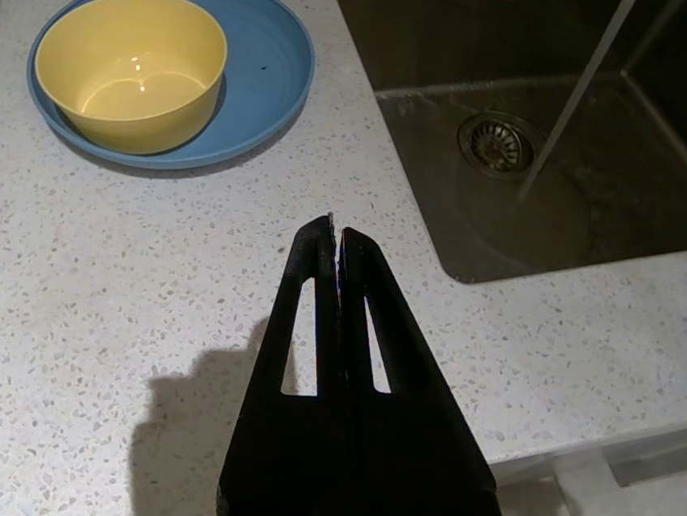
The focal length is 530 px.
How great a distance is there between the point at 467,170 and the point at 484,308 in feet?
1.221

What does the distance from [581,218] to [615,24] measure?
0.209m

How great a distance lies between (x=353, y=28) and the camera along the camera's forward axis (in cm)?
62.1

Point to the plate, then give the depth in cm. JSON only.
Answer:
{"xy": [267, 65], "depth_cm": 38.0}

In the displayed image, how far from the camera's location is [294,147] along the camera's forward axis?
13.94 inches

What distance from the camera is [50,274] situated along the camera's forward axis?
0.929 ft

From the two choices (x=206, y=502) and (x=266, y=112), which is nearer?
(x=206, y=502)

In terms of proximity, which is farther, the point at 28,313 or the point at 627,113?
the point at 627,113

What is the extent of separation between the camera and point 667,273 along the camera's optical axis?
350 millimetres

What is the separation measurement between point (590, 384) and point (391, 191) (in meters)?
0.158

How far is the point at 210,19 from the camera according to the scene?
33.6cm

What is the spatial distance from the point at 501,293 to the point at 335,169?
0.421 ft

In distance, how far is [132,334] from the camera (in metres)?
0.274

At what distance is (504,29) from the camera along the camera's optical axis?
26.85 inches

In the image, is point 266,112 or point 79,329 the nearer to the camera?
point 79,329

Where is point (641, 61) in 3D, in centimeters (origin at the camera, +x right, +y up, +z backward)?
(39.7, 26.4, -75.9)

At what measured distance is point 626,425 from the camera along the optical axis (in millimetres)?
294

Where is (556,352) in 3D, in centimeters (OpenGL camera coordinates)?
(11.7, -5.2, -30.9)
